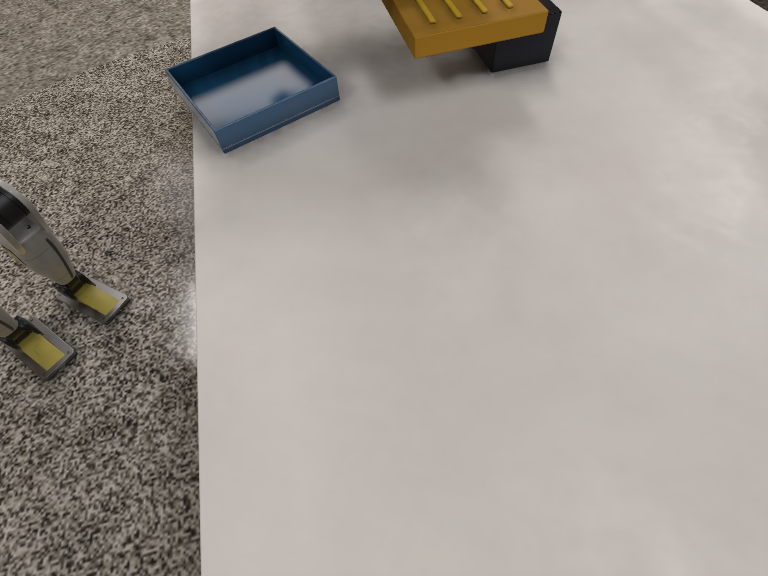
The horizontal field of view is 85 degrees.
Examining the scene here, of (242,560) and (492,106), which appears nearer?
(242,560)

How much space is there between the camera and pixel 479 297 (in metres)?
0.411

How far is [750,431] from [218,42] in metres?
0.856

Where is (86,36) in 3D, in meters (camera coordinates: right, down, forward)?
(-1.627, -1.376, 2.302)

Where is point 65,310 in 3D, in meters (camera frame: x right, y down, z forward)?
(-1.010, 0.071, 1.335)

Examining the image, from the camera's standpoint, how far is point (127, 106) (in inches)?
75.67

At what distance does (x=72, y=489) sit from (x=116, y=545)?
0.195 metres

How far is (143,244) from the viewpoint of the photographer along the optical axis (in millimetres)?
1466

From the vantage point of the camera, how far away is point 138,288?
1366 millimetres

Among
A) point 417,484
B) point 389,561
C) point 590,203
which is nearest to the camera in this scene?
point 389,561

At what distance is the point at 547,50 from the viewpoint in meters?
0.602

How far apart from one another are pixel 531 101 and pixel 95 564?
1.287 meters

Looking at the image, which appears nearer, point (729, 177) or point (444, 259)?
point (444, 259)

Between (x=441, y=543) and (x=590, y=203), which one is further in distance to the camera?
(x=590, y=203)

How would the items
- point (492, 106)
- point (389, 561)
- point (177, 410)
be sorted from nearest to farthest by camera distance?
point (389, 561)
point (492, 106)
point (177, 410)

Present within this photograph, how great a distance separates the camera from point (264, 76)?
627 mm

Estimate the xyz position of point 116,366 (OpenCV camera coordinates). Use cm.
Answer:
(-77.5, 22.8, 122.0)

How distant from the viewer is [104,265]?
142.5 centimetres

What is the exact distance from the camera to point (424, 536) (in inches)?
12.02

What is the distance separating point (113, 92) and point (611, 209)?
2.319 meters

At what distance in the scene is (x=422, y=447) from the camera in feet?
1.111

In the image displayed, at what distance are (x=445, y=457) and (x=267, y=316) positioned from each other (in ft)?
0.689

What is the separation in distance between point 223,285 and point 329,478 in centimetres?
22.2
